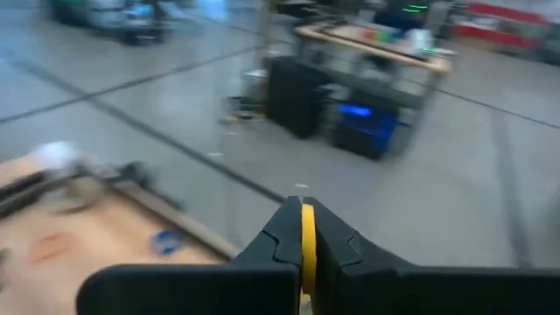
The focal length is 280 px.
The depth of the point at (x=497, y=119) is 3.580 m.
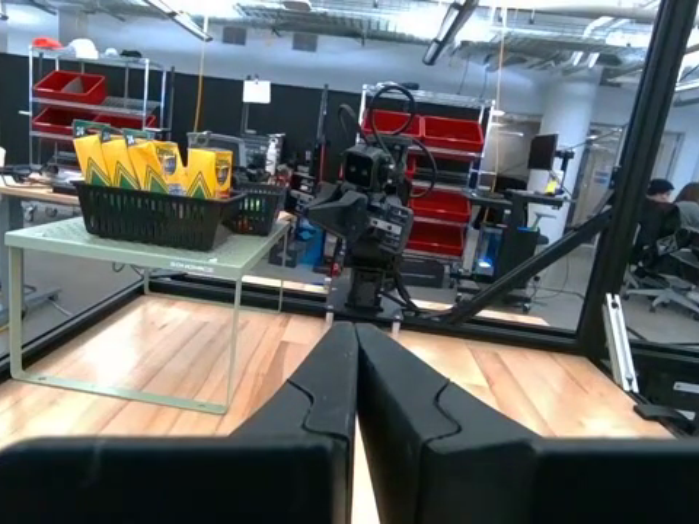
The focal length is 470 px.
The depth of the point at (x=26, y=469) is 0.033 m.
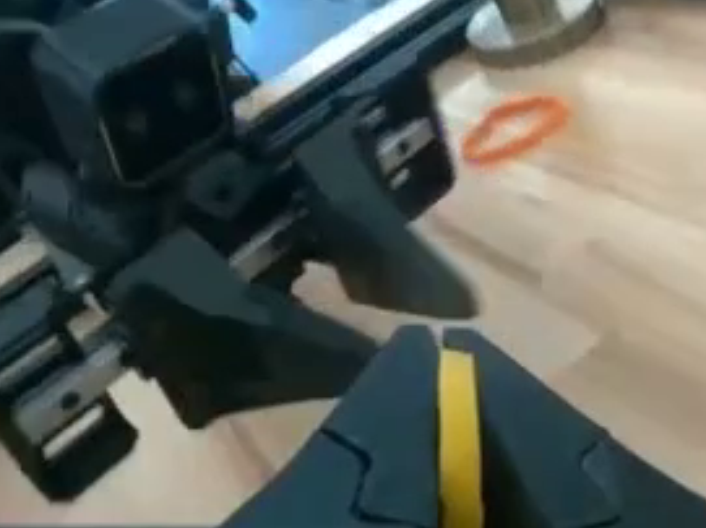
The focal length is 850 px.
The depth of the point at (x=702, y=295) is 0.337 m.
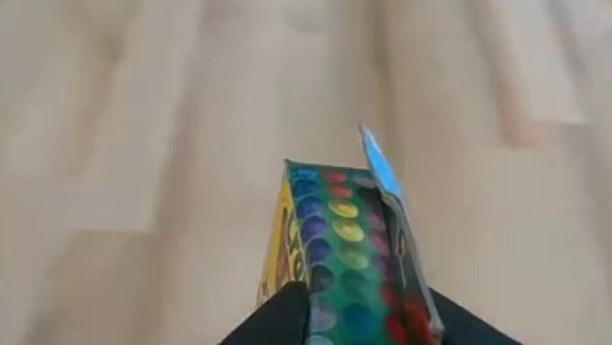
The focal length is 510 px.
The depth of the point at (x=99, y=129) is 0.314 m.
